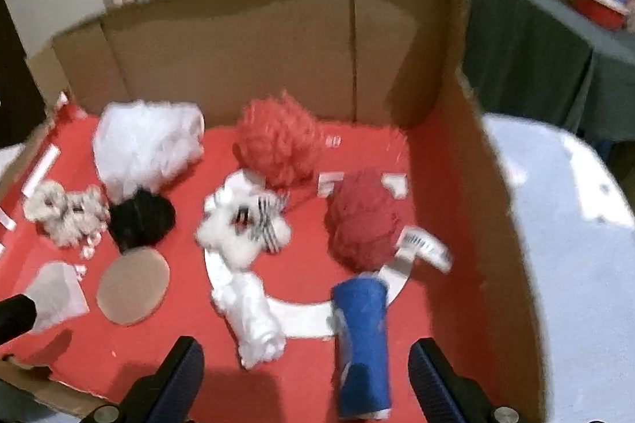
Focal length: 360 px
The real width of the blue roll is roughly 2.5 centimeters.
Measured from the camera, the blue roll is 18.1 centimeters away.
